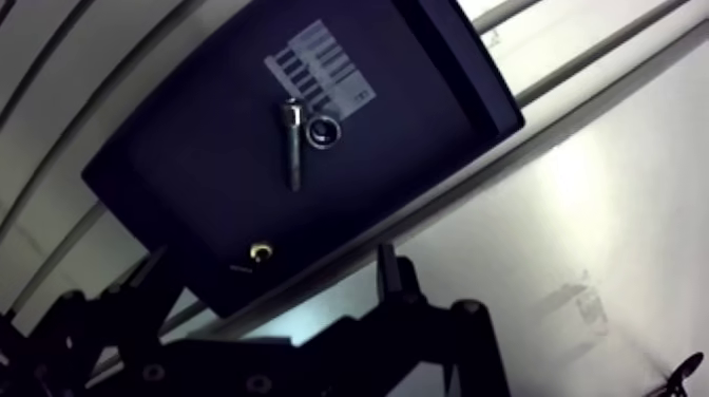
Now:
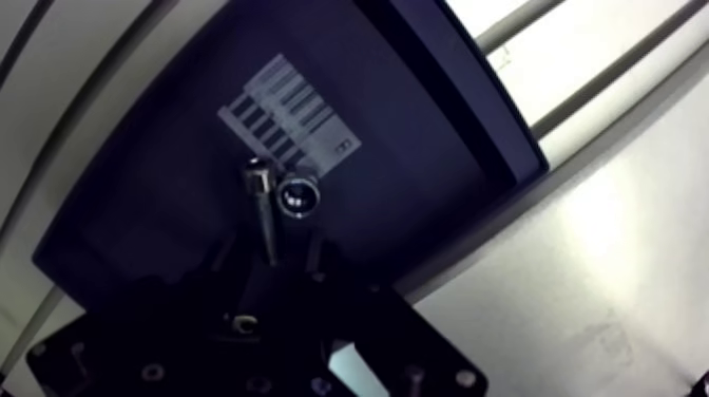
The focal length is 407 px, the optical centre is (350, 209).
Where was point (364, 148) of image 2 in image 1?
[378, 99]
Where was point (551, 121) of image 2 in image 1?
[532, 95]
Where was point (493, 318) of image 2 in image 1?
[478, 262]
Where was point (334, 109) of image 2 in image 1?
[357, 66]
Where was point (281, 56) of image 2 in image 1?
[319, 21]
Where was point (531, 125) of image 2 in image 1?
[514, 92]
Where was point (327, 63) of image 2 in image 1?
[354, 30]
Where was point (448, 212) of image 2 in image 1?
[442, 158]
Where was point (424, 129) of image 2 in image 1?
[426, 88]
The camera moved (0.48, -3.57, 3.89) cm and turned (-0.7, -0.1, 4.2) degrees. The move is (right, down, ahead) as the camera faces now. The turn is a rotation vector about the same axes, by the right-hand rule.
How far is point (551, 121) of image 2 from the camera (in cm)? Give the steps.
Same point in image 1: (532, 95)
Lens distortion: too large to triangulate
Estimated depth: about 17.7 cm
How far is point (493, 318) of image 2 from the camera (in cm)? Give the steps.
Same point in image 1: (478, 262)
Lens distortion: too large to triangulate
Estimated depth: about 21.1 cm
